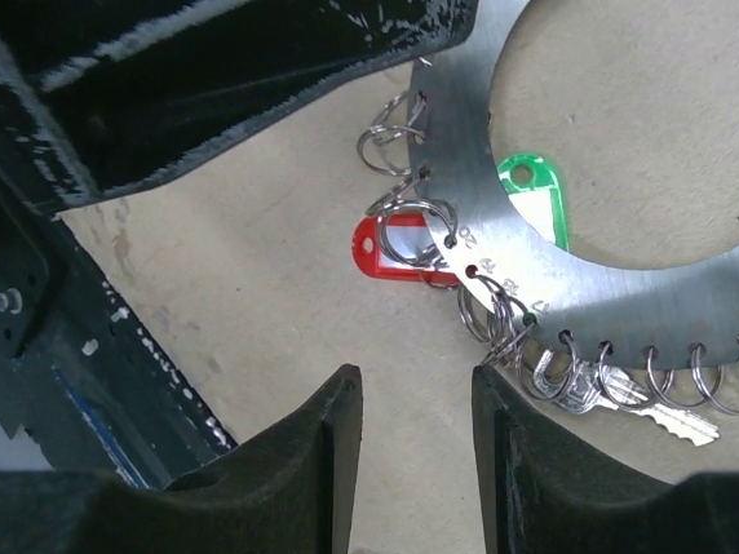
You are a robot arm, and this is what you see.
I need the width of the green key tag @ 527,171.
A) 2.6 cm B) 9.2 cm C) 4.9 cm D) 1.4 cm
D
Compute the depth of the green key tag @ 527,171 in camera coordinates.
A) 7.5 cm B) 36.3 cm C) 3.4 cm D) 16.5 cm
D
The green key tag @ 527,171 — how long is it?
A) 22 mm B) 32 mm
B
